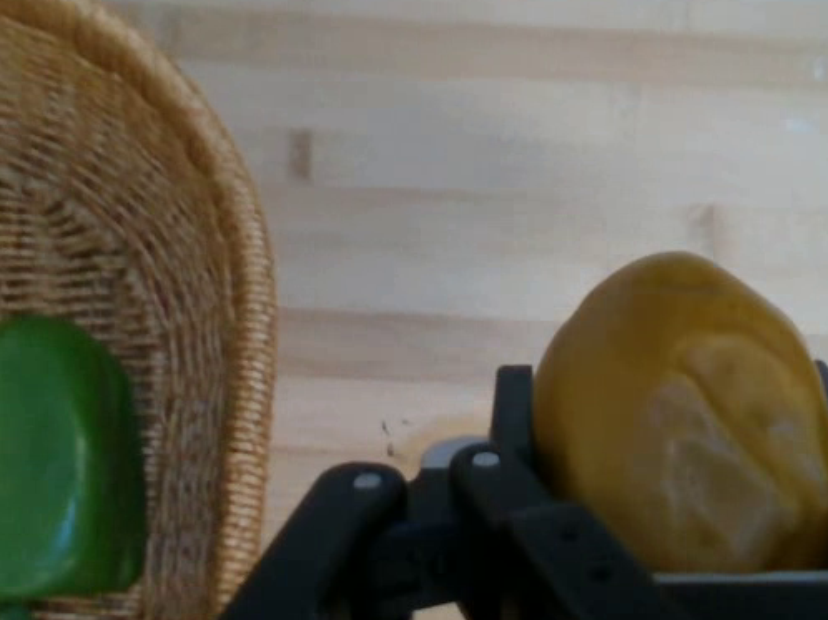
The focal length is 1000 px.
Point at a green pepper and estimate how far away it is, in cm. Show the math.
Position in the image: (34, 457)
Endpoints: (44, 316), (44, 599)
Size in the image = 599 - 316 = 283 px
Physical size ≈ 7.8 cm
Depth = focal length * physical size / size in the image = 1000 * 7.8 / 283 = 27.6 cm
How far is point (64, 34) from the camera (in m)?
0.315
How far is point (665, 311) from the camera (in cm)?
15.3
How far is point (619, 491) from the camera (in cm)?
13.6
